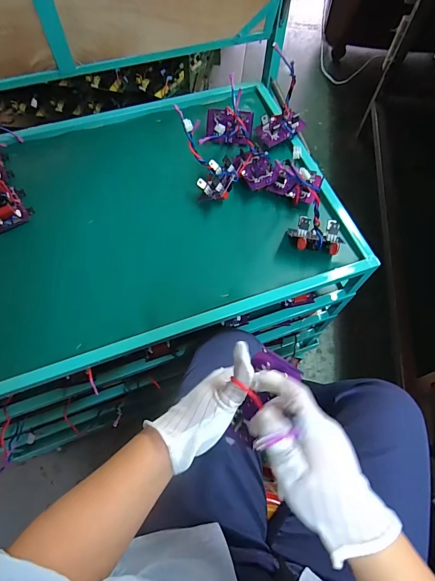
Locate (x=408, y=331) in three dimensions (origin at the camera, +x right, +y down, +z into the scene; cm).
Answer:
(56.5, 12.0, 104.4)

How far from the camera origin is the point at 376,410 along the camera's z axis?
21.20 inches

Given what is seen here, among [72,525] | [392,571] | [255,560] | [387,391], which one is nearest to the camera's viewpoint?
[392,571]

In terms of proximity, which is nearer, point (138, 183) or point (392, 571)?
point (392, 571)

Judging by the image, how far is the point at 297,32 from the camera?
2.009 m

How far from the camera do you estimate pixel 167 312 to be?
24.70 inches

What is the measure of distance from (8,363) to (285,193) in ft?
1.888

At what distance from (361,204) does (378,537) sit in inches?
52.53

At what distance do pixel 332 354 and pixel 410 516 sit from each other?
71.0 centimetres

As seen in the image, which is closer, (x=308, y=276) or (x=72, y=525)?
(x=72, y=525)

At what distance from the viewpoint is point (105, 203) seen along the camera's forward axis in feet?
2.325

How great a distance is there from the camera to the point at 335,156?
1.585 meters

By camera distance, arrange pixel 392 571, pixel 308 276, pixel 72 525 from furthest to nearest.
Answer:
pixel 308 276
pixel 72 525
pixel 392 571

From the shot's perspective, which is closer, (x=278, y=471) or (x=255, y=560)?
(x=278, y=471)

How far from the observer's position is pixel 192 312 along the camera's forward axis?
2.031ft

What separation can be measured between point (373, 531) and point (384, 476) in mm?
276

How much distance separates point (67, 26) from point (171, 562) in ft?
2.658

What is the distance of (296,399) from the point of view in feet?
0.984

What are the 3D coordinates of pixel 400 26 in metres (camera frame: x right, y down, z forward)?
(0.647, -0.930, 1.247)

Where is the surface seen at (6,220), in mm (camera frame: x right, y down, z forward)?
(-393, -130, 659)

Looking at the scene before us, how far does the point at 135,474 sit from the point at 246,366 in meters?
0.148

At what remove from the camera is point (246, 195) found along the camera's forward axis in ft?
2.318

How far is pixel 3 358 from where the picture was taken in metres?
0.566
